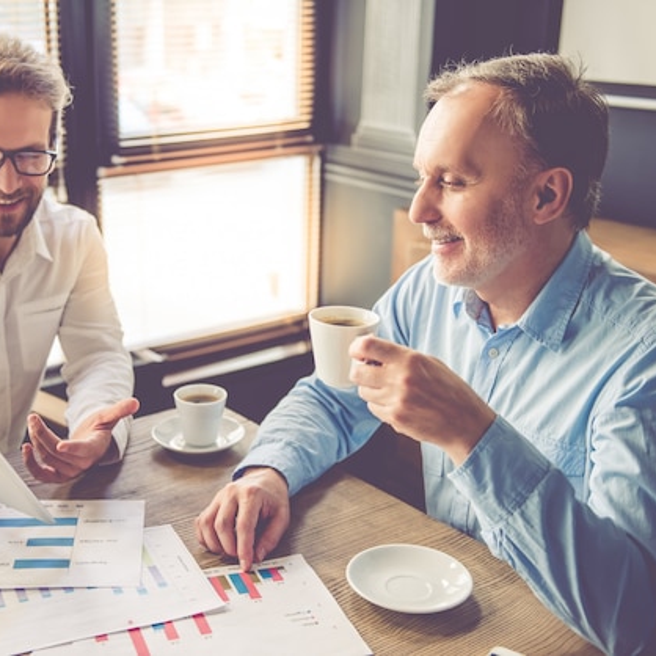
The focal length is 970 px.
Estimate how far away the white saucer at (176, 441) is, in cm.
168.9
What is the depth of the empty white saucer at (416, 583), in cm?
126.7
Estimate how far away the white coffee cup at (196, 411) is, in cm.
163.7
